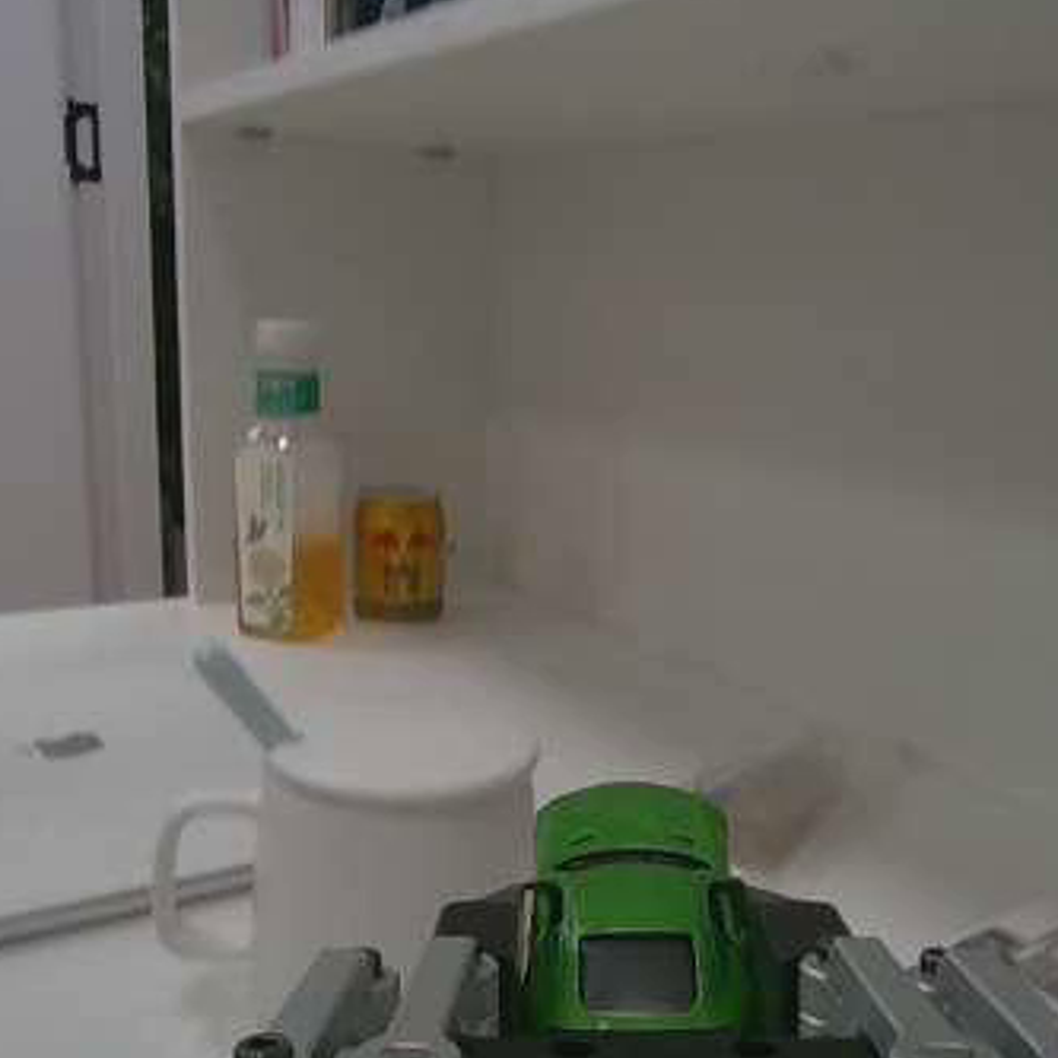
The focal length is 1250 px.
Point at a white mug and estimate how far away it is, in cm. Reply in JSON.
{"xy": [392, 811], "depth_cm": 35.2}
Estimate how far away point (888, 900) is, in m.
0.503
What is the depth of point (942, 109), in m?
0.596
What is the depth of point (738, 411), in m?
0.743
